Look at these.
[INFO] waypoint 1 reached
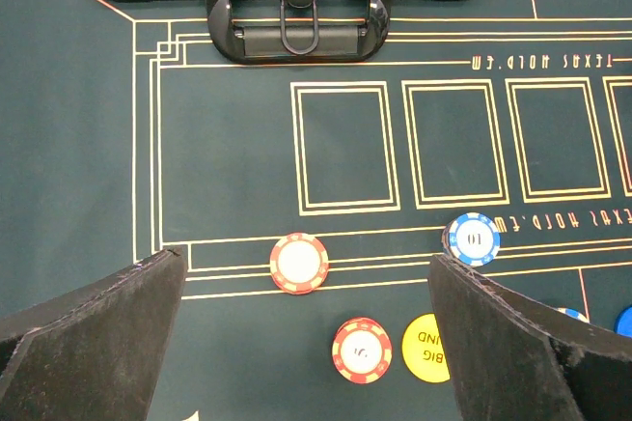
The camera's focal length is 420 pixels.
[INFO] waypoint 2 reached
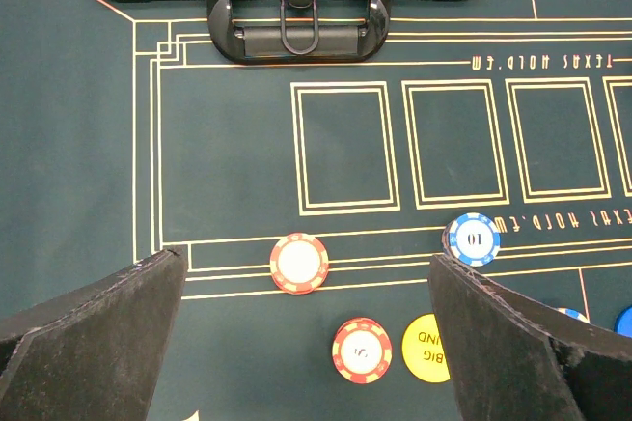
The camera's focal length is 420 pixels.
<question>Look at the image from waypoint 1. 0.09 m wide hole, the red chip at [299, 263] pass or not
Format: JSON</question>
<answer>{"result": true}</answer>
